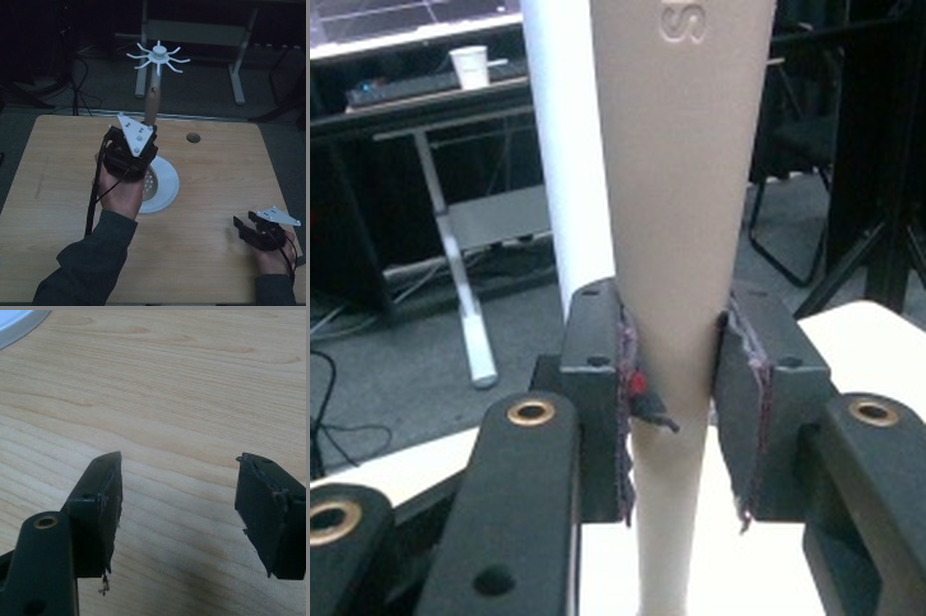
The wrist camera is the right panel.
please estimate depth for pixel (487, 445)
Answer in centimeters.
around 7 centimeters
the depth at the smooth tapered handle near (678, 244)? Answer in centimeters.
around 8 centimeters
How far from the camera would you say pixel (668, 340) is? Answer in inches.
around 4 inches
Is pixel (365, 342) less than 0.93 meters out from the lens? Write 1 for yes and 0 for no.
0
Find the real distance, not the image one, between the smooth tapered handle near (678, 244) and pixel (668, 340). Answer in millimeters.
around 18 millimeters
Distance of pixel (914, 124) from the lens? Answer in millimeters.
around 1278 millimeters
